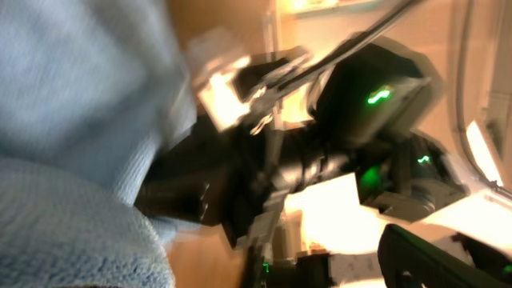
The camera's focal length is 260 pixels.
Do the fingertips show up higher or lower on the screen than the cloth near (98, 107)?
Lower
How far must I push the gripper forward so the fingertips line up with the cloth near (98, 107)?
3.5in
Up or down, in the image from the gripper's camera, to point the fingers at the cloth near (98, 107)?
Up
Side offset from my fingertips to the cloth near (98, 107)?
Left by 4.0in
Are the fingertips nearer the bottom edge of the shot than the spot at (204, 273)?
No
